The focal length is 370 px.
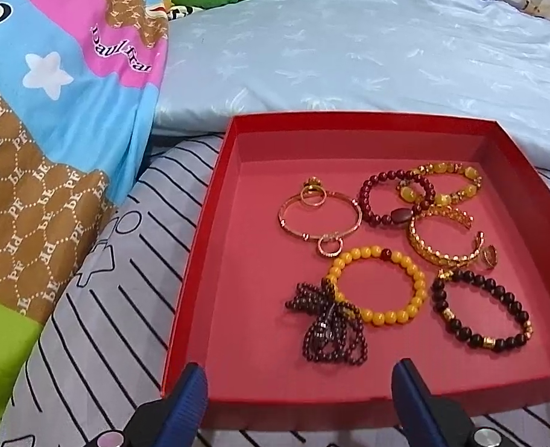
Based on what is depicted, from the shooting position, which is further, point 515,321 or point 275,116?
point 275,116

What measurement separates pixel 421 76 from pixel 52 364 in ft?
1.48

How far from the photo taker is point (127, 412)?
175 mm

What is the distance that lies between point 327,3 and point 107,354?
775 mm

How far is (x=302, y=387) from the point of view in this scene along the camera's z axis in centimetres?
18.1

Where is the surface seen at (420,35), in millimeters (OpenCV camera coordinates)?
(230, -315, 521)

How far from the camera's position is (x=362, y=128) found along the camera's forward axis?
0.31 metres

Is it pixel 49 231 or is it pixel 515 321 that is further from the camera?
pixel 49 231

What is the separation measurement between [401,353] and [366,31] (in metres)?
0.51

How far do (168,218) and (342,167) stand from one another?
0.15m

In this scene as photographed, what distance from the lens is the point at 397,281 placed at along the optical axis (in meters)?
0.23

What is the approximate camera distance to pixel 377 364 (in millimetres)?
186

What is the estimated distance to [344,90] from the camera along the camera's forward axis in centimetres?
35.4

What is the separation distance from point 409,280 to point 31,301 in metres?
0.28

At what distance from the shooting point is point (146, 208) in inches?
11.75

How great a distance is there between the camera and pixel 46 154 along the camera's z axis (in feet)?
1.01

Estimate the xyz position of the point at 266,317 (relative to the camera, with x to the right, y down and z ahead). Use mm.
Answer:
(-5, 55, 216)

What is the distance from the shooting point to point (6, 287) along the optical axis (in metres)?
0.24

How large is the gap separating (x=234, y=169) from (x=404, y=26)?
0.47m

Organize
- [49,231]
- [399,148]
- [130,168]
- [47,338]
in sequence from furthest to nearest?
[130,168], [399,148], [49,231], [47,338]

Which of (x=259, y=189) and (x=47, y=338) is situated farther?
(x=259, y=189)

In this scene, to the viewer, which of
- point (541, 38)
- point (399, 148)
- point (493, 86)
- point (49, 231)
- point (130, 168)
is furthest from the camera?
point (541, 38)

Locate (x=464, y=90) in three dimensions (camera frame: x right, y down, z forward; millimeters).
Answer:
(209, -157, 364)
